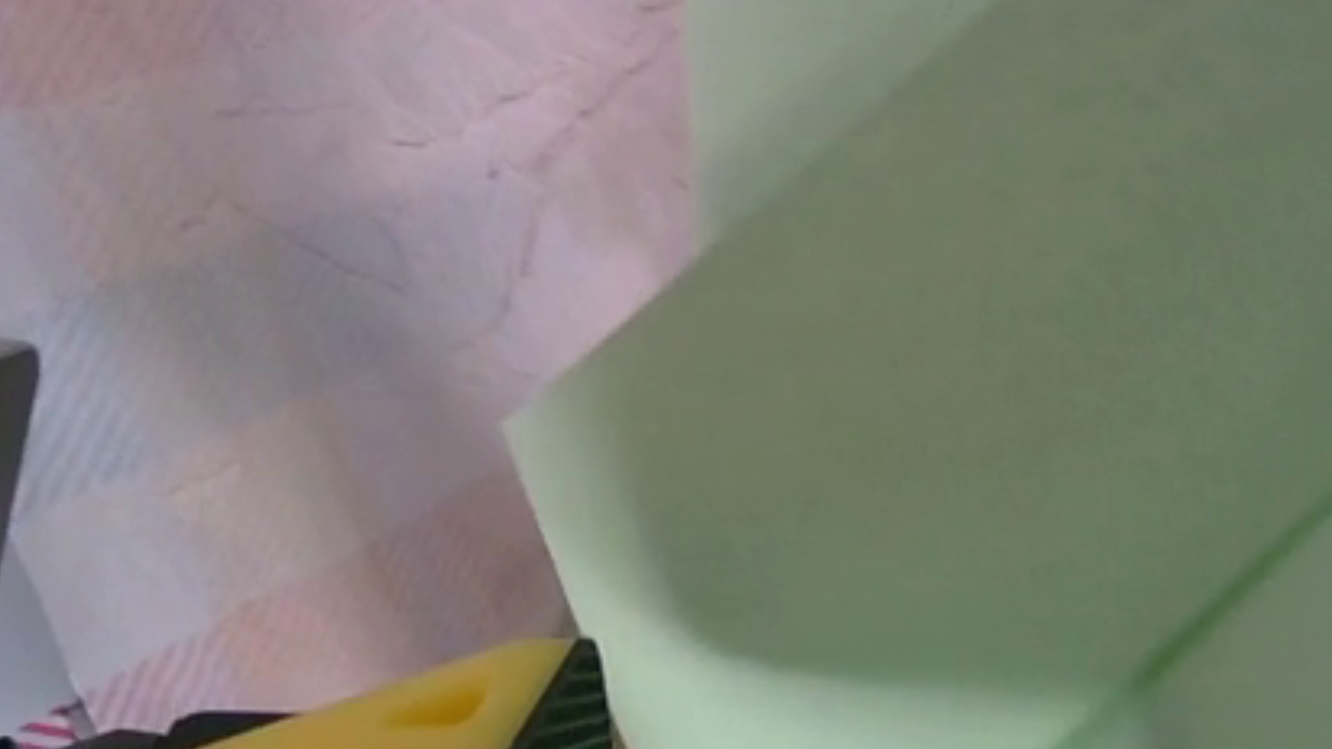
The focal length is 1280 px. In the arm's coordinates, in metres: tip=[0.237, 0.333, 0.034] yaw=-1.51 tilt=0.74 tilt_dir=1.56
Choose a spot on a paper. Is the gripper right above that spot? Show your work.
Paper: pixel (1207, 413)
Spot straight below the gripper: (1042, 547)
Gap right in the image: about 0.022 m
Gap up in the image: about 0.032 m
Image right, in the arm's axes = (cos(yaw), sin(yaw)) = (cos(-1.51), sin(-1.51)) = (0.061, -0.998)
Image up, in the arm's axes = (-sin(yaw), cos(yaw)) = (0.998, 0.061)
Move = gap right * image right + gap up * image up = 0.022 * (0.061, -0.998) + 0.032 * (0.998, 0.061) = (0.033, -0.020) m
Goal = tip + move = (0.237, 0.333) + (0.033, -0.020) = (0.270, 0.313) m
Length of the move = sqrt(0.033^2 + (-0.020)^2) = 0.039 m
Lined up (within 0.02 m)? 0.039 >= 0.02, so no
